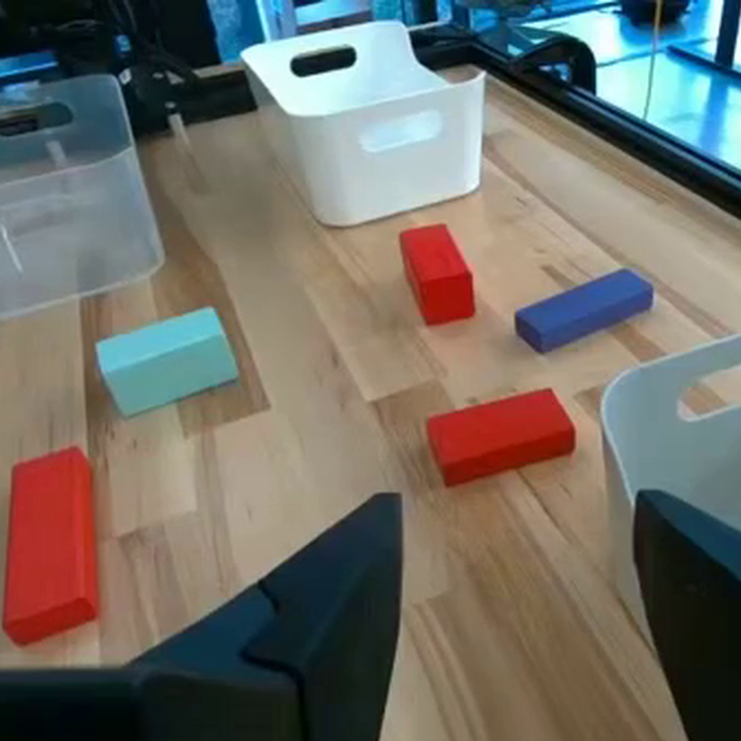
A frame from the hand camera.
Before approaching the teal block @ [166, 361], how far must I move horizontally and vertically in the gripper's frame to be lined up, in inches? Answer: left: 6 in / down: 2 in
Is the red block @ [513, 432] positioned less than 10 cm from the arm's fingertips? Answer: no
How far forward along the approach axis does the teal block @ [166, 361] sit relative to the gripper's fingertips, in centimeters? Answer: 24 cm
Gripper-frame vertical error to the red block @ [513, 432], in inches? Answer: down: 3 in
